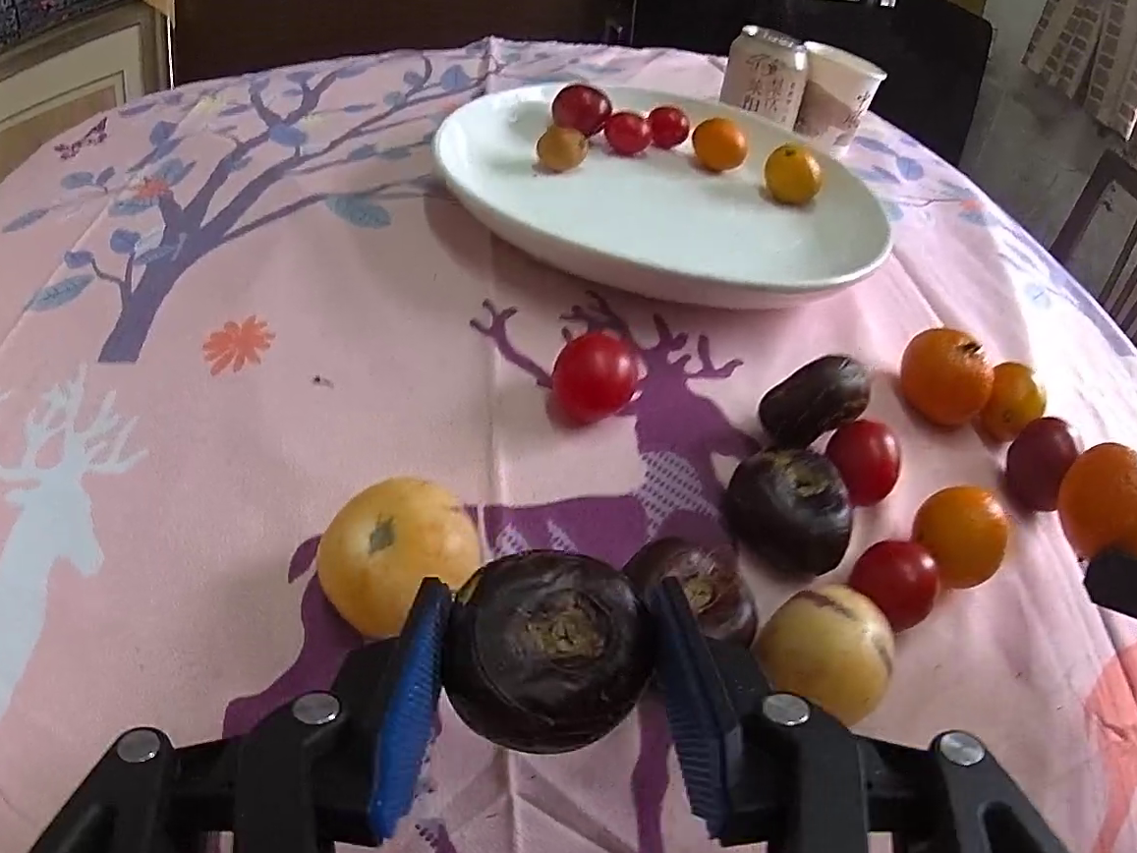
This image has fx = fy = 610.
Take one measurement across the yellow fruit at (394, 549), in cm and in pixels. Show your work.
Real size ≈ 4.4 cm
Opposite edges: (328, 600), (460, 500)
Apparent size = √((460 - 328)² + (600 - 500)²) = 166 px
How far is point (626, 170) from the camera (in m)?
0.339
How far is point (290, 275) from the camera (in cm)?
25.4
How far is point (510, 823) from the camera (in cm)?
13.0
